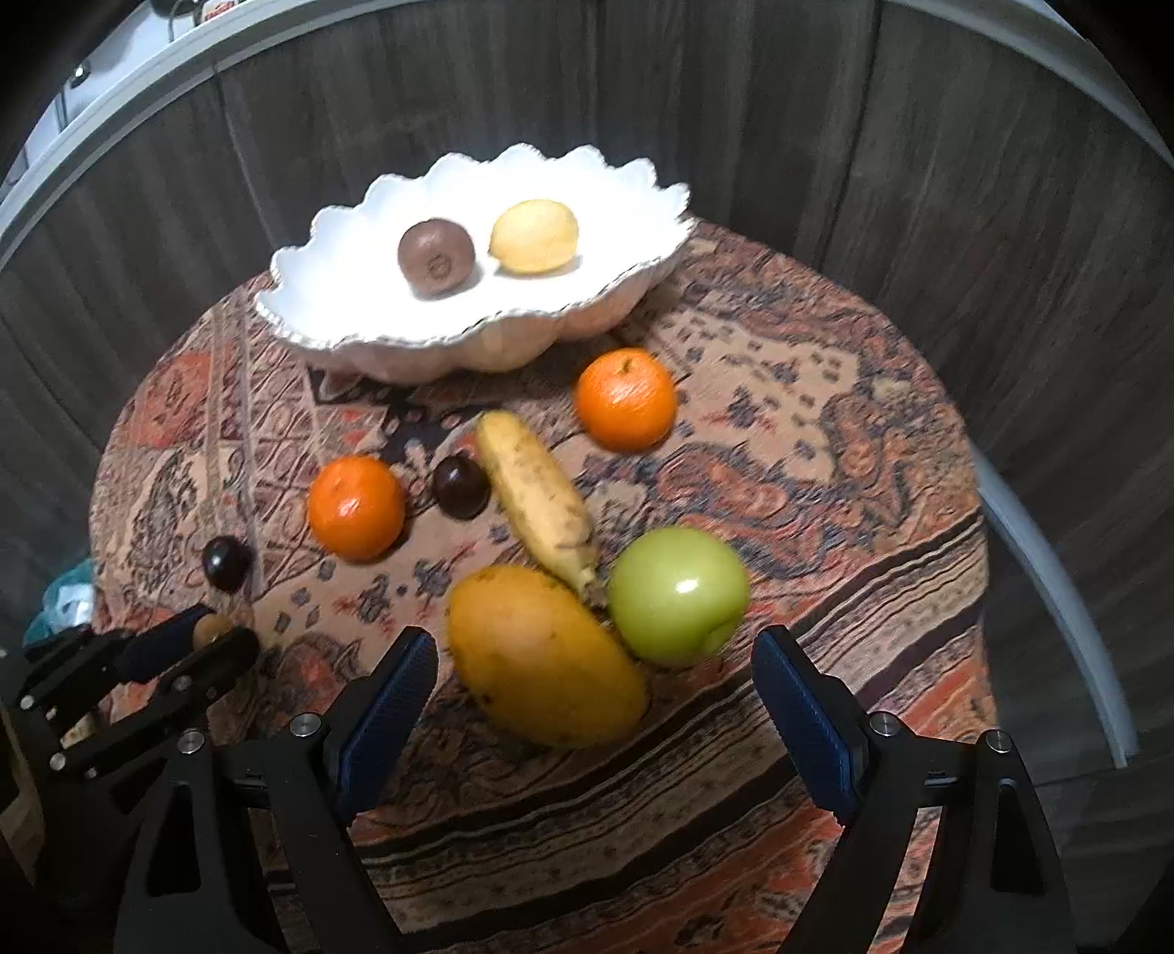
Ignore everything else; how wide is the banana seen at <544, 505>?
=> 2.8 centimetres
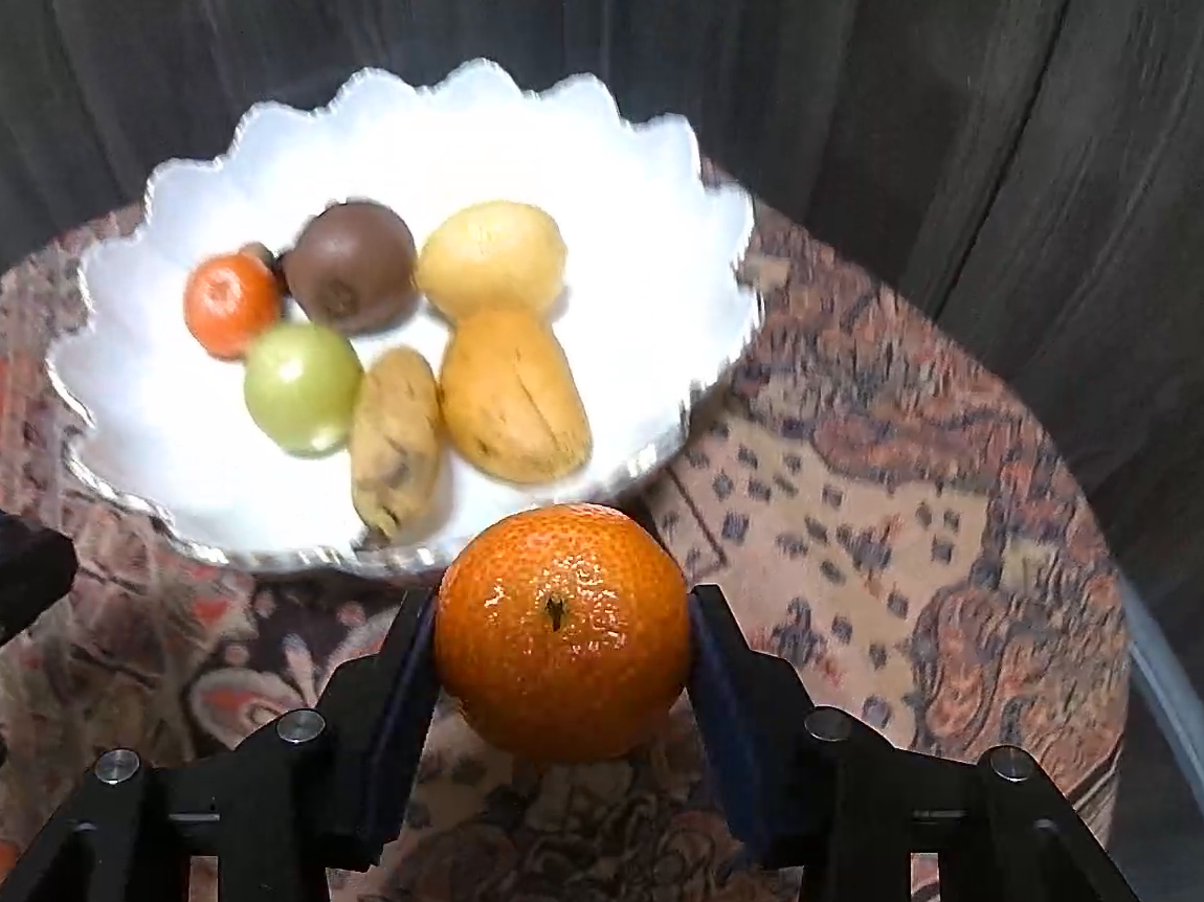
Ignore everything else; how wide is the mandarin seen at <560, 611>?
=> 4.2 centimetres
